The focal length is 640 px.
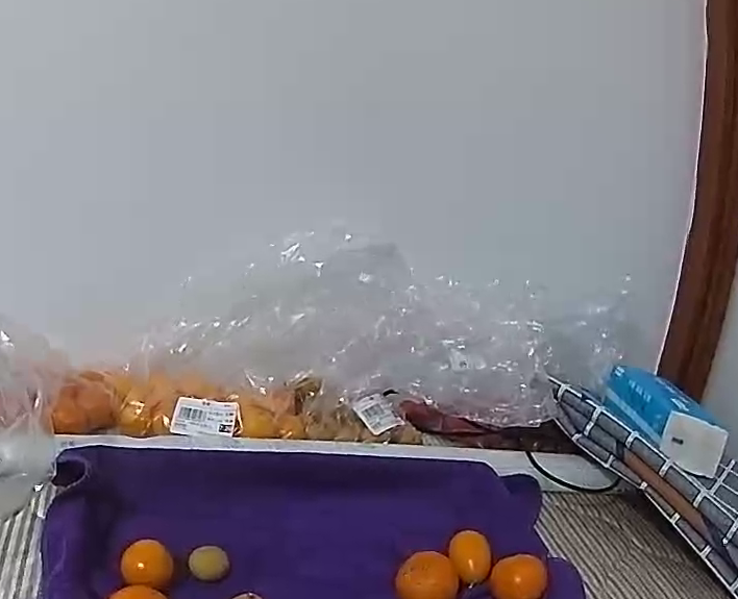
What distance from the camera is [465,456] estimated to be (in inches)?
21.76

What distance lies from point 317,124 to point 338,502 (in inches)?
14.01

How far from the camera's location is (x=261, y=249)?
623 millimetres

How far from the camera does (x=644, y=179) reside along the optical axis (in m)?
0.757

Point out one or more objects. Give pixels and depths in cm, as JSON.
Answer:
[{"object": "purple towel", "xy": [302, 519], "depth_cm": 45.4}, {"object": "checked folded cloth", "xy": [698, 498], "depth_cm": 49.9}]

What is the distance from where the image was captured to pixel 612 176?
2.427 feet

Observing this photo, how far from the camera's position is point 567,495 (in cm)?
58.2

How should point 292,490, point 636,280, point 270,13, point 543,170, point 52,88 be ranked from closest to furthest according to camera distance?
1. point 292,490
2. point 52,88
3. point 270,13
4. point 543,170
5. point 636,280

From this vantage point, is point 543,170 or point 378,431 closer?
point 378,431

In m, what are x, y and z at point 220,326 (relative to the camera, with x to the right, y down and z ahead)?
(-0.142, 0.025, 0.606)

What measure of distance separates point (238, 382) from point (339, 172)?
0.232 meters

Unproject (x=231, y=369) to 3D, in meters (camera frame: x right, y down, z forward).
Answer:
(-0.128, 0.065, 0.589)

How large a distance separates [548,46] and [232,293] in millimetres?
454

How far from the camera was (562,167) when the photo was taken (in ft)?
2.342

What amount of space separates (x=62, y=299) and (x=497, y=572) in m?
0.456

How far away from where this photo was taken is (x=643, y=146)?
744mm

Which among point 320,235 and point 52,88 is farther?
point 320,235

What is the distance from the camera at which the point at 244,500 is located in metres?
0.459
